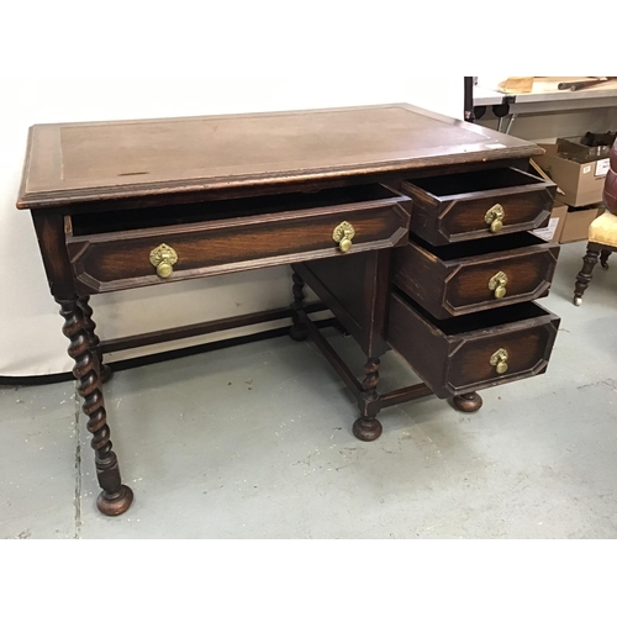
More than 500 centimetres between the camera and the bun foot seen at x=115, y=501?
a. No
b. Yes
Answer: a
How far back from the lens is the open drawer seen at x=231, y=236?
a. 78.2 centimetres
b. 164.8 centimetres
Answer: b
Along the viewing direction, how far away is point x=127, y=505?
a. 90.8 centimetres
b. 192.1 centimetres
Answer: b
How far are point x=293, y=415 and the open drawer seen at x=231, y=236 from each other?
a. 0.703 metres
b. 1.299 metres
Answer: a
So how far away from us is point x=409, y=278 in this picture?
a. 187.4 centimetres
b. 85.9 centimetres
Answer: a
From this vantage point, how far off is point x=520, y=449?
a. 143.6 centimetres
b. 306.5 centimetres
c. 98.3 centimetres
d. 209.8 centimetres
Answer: d
